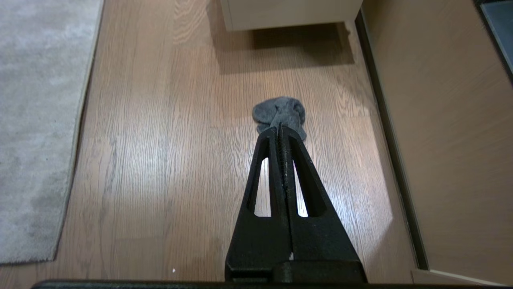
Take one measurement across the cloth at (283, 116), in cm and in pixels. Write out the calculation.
Real size ≈ 15.1 cm
Opposite edges: (252, 112), (305, 119)
Size in the image = √((305 - 252)² + (119 - 112)²) = 53 px
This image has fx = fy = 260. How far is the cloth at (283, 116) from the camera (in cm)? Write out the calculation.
Distance from the camera = focal length · real size / size in the image = 260 · 15.1 / 53 = 74.1 cm
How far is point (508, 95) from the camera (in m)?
0.365
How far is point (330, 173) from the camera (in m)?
0.696
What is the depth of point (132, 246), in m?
0.652
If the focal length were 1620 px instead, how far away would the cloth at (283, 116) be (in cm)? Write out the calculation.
Distance from the camera = focal length · real size / size in the image = 1620 · 15.1 / 53 = 461.5 cm
